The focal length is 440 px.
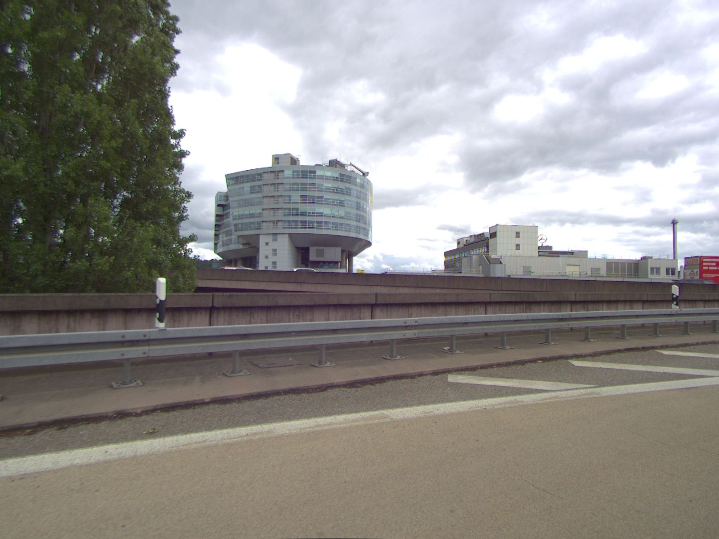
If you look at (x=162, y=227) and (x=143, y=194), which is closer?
(x=143, y=194)

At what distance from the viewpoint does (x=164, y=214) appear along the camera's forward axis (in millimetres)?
13217

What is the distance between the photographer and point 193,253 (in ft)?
47.5

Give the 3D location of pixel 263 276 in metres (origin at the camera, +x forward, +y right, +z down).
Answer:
(36.46, -8.08, 0.57)

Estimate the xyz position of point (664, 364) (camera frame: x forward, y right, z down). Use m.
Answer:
(7.71, 5.10, 1.53)

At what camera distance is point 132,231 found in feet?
36.7

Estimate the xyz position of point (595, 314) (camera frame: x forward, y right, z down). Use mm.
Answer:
(9907, 5102, 942)

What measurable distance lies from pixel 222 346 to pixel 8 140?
341 inches

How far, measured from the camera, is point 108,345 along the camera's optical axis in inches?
182

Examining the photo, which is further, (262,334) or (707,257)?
(707,257)

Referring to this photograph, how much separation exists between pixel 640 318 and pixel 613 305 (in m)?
1.72

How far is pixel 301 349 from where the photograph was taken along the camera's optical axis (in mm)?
7402

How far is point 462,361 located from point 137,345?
4.66 m

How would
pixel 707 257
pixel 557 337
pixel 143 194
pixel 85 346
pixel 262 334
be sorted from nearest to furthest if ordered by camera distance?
pixel 85 346
pixel 262 334
pixel 557 337
pixel 143 194
pixel 707 257

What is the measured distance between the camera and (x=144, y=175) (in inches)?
476

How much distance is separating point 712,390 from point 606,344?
10.8ft

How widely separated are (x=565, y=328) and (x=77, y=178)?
1266cm

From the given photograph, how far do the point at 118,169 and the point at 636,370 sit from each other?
12.4 metres

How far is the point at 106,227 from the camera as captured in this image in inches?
401

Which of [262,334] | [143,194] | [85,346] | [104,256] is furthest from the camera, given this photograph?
[143,194]

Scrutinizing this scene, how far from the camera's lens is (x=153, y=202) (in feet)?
40.7

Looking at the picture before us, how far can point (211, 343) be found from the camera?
5212 millimetres
